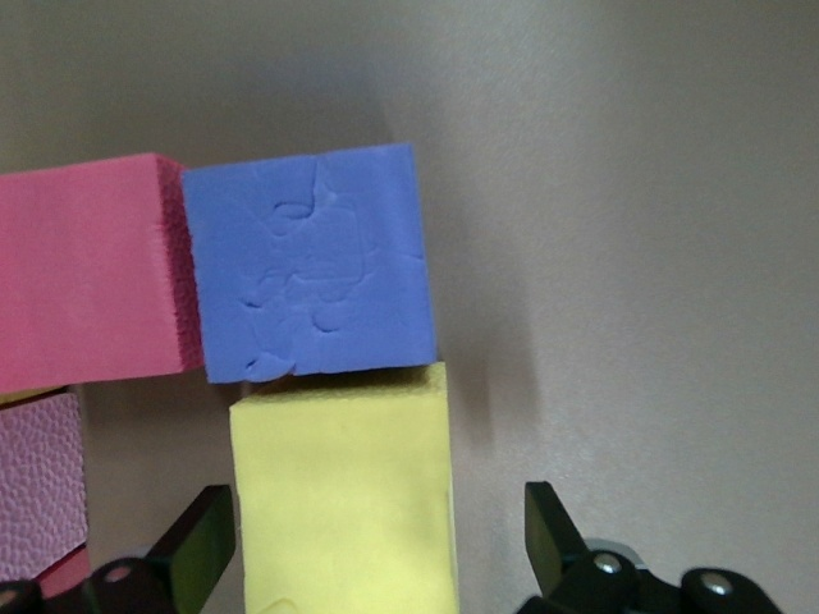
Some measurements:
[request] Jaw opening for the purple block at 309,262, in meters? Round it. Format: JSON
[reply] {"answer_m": 0.06}
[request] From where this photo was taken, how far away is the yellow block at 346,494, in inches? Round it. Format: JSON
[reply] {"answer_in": 5}
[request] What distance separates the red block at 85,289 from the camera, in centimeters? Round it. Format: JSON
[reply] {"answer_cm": 14}
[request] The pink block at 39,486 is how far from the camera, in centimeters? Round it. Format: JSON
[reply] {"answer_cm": 18}
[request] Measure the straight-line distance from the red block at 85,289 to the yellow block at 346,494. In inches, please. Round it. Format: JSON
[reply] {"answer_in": 4}
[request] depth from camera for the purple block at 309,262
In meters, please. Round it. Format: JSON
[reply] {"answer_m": 0.13}
